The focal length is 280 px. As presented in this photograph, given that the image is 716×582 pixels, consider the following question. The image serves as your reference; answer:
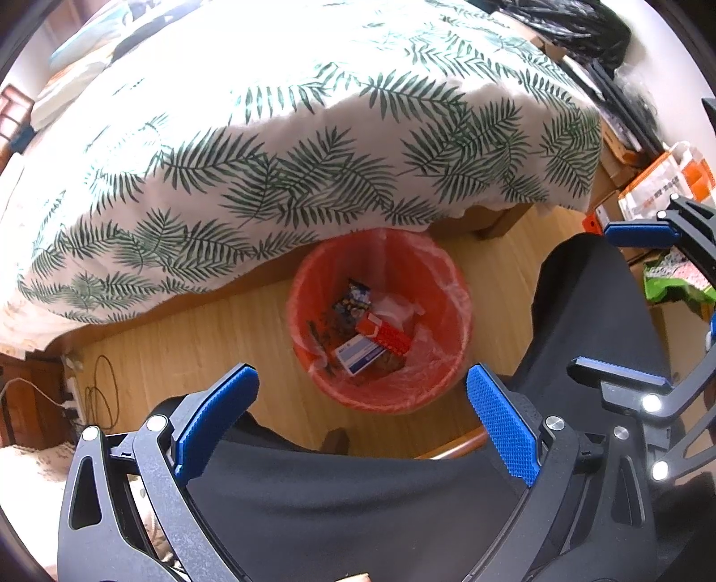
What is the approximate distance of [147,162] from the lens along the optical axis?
0.672 ft

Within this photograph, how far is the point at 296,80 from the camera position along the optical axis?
214 mm

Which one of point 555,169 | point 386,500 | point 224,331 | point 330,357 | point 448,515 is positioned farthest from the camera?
point 224,331

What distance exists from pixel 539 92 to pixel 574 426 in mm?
373

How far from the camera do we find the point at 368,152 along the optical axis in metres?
0.27

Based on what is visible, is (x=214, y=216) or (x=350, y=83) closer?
(x=350, y=83)

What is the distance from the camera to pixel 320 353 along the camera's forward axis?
42.6 cm

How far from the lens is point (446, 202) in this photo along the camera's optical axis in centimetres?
36.6

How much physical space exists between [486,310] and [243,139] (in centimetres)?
71.9

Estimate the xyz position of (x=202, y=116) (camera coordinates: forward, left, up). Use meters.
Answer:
(0.211, 0.160, 0.184)

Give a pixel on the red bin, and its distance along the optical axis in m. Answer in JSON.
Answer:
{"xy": [378, 327], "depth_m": 0.587}

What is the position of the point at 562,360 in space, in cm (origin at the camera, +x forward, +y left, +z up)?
(19.7, -19.2, -6.3)

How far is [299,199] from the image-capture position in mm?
315

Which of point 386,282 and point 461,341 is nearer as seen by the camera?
point 461,341

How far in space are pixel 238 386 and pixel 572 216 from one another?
117.2 centimetres

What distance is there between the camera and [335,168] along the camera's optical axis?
277mm

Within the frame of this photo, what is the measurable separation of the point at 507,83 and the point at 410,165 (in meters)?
0.17

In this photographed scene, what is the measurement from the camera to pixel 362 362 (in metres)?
0.57

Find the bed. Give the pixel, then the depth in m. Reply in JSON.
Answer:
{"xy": [313, 134], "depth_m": 0.227}
